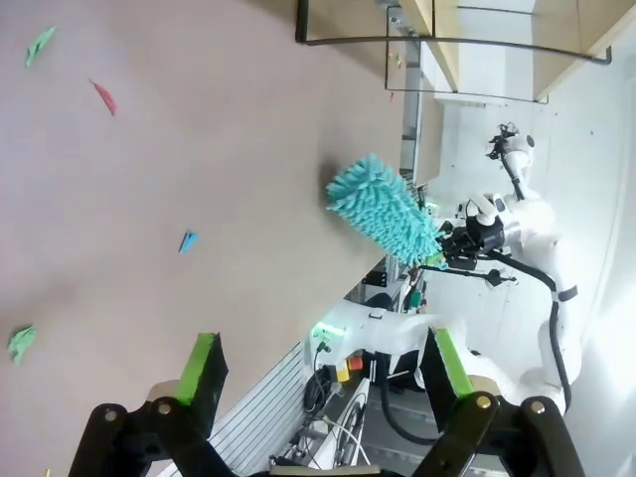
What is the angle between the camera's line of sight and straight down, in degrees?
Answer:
around 66 degrees
